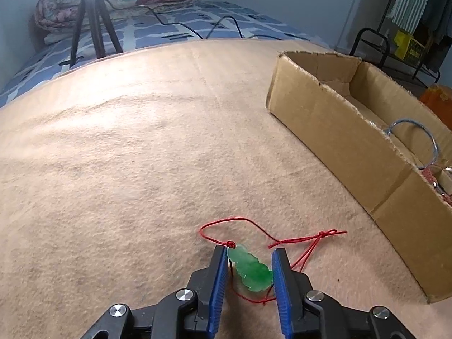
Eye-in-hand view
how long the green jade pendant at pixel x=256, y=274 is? 32 millimetres
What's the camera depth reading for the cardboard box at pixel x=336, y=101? 135 millimetres
